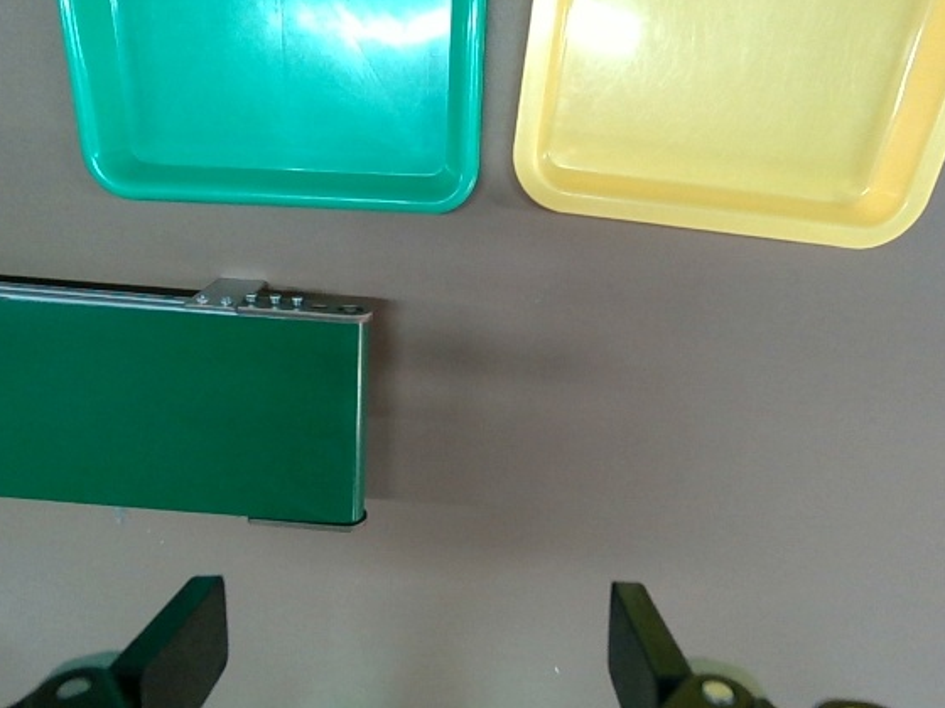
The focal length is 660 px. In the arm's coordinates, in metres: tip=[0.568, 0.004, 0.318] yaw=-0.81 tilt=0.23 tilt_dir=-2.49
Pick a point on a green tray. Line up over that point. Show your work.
Green tray: at (269, 81)
Where the gripper would land: (458, 291)
Gap right in the image ≈ -0.119 m
Gap up in the image ≈ 0.139 m
Image right, in the arm's axes = (cos(yaw), sin(yaw)) = (cos(-0.81), sin(-0.81)) = (0.689, -0.724)
Image up, in the arm's axes = (-sin(yaw), cos(yaw)) = (0.724, 0.689)
Move = gap right * image right + gap up * image up = -0.119 * (0.689, -0.724) + 0.139 * (0.724, 0.689) = (0.019, 0.182) m
New position = tip + move = (0.568, 0.004) + (0.019, 0.182) = (0.587, 0.186) m
Distance to move = sqrt(0.019^2 + 0.182^2) = 0.183 m
Lined up already (within 0.02 m)? 0.183 >= 0.02, so no
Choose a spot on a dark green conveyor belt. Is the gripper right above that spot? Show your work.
Dark green conveyor belt: at (142, 402)
Where the gripper would land: (458, 291)
Gap right in the image ≈ -0.205 m
Gap up in the image ≈ -0.056 m
Image right, in the arm's axes = (cos(yaw), sin(yaw)) = (cos(-0.81), sin(-0.81)) = (0.689, -0.724)
Image up, in the arm's axes = (-sin(yaw), cos(yaw)) = (0.724, 0.689)
Move = gap right * image right + gap up * image up = -0.205 * (0.689, -0.724) + (-0.056) * (0.724, 0.689) = (-0.182, 0.110) m
New position = tip + move = (0.568, 0.004) + (-0.182, 0.110) = (0.386, 0.114) m
Distance to move = sqrt((-0.182)^2 + 0.110^2) = 0.213 m
Lined up (within 0.02 m)? 0.213 >= 0.02, so no
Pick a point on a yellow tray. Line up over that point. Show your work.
Yellow tray: at (750, 95)
Where the gripper would land: (458, 291)
Gap right in the image ≈ 0.188 m
Gap up in the image ≈ 0.129 m
Image right, in the arm's axes = (cos(yaw), sin(yaw)) = (cos(-0.81), sin(-0.81)) = (0.689, -0.724)
Image up, in the arm's axes = (-sin(yaw), cos(yaw)) = (0.724, 0.689)
Move = gap right * image right + gap up * image up = 0.188 * (0.689, -0.724) + 0.129 * (0.724, 0.689) = (0.223, -0.047) m
New position = tip + move = (0.568, 0.004) + (0.223, -0.047) = (0.791, -0.043) m
Distance to move = sqrt(0.223^2 + (-0.047)^2) = 0.228 m
Lined up already (within 0.02 m)? 0.228 >= 0.02, so no
